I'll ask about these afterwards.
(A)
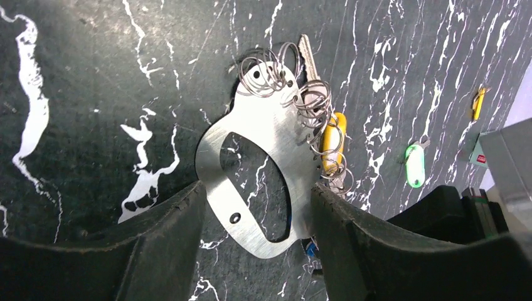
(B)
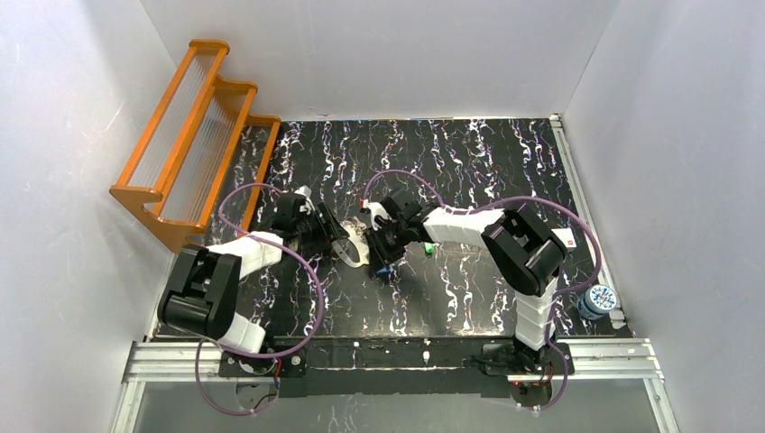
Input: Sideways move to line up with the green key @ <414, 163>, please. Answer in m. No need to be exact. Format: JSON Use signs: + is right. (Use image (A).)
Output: {"right_m": 0.17}
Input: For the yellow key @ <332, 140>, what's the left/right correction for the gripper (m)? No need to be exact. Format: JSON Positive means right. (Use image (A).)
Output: {"right_m": 0.06}
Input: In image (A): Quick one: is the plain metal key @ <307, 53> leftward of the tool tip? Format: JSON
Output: {"estimate": false}
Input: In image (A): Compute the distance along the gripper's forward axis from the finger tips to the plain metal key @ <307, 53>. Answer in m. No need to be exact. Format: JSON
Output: {"estimate_m": 0.07}
